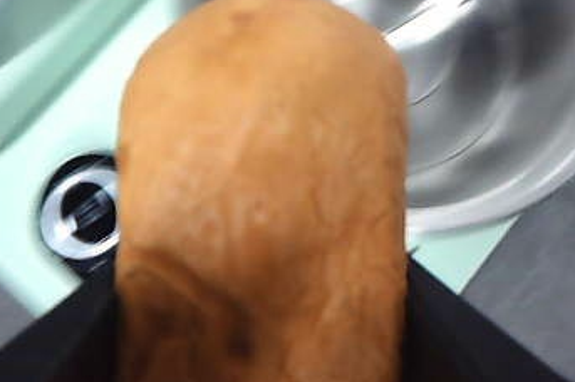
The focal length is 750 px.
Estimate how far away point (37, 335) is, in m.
0.095
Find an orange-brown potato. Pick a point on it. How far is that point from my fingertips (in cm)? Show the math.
Where the fingertips would meet: at (261, 285), depth ≈ 12.3 cm
Orange-brown potato: at (260, 243), depth ≈ 10.2 cm
Forward = object depth - fingertip depth = 10.2 - 12.3 = -2.1 cm
Right of the fingertips ≈ 0.0 cm
Down from the fingertips ≈ -1.1 cm
Straight-line distance = sqrt(forward^2 + right^2 + down^2) = sqrt((-2.1)^2 + 0.0^2 + (-1.1)^2) = 2.4 cm
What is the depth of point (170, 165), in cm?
10.6
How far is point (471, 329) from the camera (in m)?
0.096
